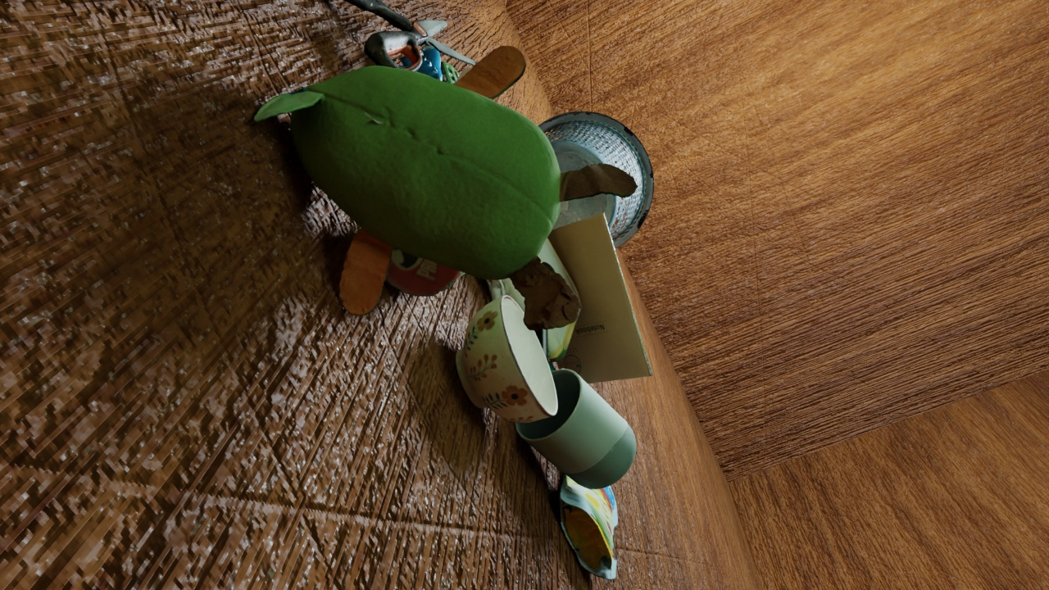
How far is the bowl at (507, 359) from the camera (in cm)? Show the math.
Opposite edges: (493, 299), (543, 419)
Physical size ≈ 11.4 cm
Size in pixels = √((543 - 493)² + (419 - 299)²) = 130 px
Focal length ≈ 750 px
Distance = focal length · physical size / size in pixels = 750 · 11.4 / 130 = 65.8 cm
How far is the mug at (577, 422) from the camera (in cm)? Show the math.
Opposite edges: (551, 372), (636, 446)
Physical size ≈ 11.4 cm
Size in pixels = √((636 - 551)² + (446 - 372)²) = 113 px
Distance = focal length · physical size / size in pixels = 750 · 11.4 / 113 = 75.7 cm
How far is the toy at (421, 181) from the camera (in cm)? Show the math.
Opposite edges: (255, 116), (635, 186)
Physical size ≈ 26.5 cm
Size in pixels = √((635 - 255)² + (186 - 116)²) = 386 px
Distance = focal length · physical size / size in pixels = 750 · 26.5 / 386 = 51.5 cm
